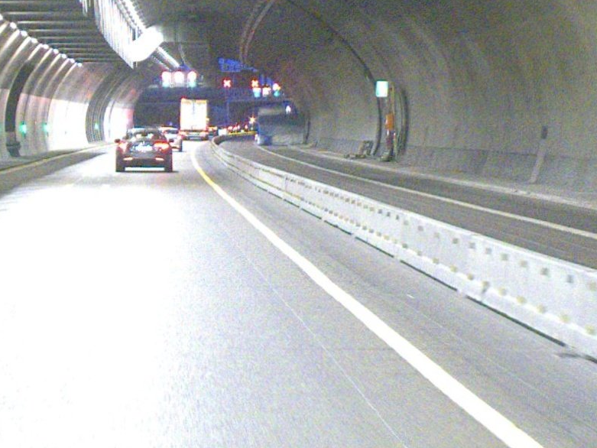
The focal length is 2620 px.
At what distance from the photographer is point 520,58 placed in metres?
74.8

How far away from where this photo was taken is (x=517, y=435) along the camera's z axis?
42.9ft

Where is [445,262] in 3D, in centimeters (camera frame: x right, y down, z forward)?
(148, 39, 2673)

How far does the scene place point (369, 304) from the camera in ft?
73.6

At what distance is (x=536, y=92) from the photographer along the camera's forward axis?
241ft

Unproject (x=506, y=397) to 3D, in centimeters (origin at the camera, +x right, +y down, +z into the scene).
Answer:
(118, 98, 1496)

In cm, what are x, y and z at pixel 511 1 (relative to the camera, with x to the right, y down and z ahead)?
(566, -588, 6970)

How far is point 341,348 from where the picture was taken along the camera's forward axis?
59.7ft

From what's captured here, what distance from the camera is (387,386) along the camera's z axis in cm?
1543

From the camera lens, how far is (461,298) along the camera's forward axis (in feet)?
76.9

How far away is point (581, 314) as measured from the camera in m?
18.3

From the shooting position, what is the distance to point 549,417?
45.9ft
